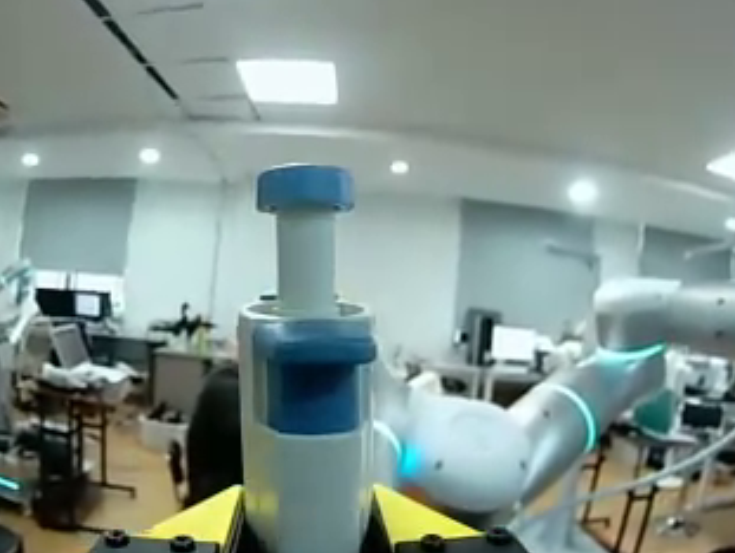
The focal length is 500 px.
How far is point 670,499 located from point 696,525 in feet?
1.889

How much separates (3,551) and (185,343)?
3187 millimetres

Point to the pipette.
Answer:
(303, 495)

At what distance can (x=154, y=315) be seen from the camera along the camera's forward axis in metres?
5.211

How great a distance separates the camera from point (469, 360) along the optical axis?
531.7 centimetres

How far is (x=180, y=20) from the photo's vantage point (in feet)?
7.355

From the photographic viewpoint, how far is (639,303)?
1.976 ft

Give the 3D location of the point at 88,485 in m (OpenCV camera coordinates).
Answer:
(-1.660, 1.267, 2.503)

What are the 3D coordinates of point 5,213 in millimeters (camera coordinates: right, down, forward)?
(-4416, -850, 5004)

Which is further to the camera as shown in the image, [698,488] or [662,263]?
[662,263]

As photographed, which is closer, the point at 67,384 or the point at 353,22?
the point at 67,384

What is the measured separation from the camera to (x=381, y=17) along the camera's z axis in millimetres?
2282

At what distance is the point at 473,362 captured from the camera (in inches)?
205.40

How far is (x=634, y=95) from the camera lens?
8.811 ft

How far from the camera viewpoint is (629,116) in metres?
3.012

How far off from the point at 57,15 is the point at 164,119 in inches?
65.67

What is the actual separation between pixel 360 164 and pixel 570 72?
2358 mm

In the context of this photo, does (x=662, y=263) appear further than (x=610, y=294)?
Yes
